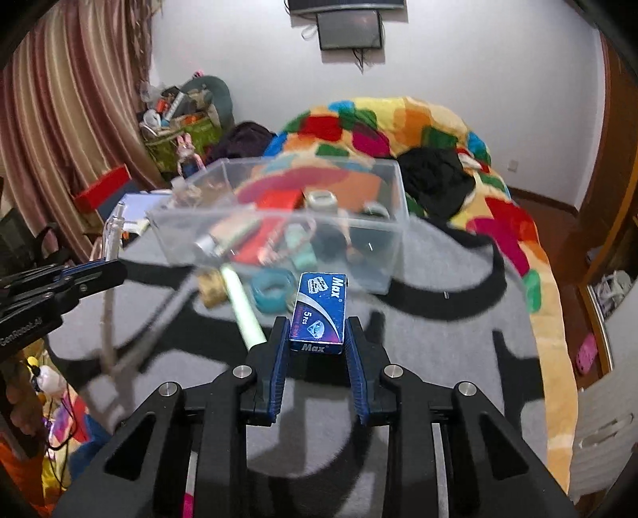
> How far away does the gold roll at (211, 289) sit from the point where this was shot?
Somewhere near 0.215 meters.
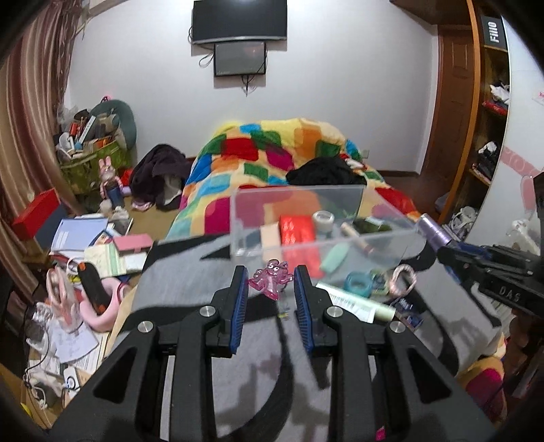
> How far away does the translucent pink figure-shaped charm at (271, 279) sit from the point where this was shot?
Somewhere near 0.129 meters.
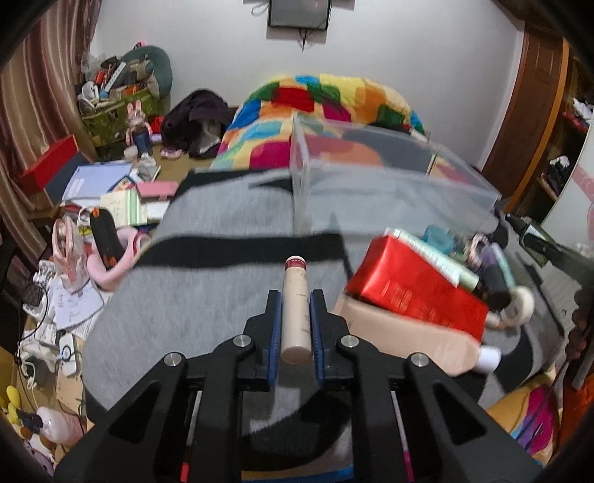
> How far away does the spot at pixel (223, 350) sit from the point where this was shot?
Somewhere near 0.067 meters.
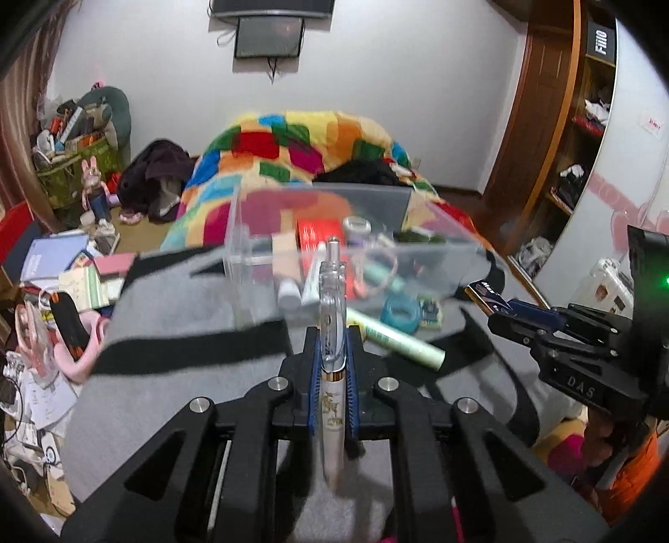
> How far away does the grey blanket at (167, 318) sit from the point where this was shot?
Somewhere near 0.202 meters.
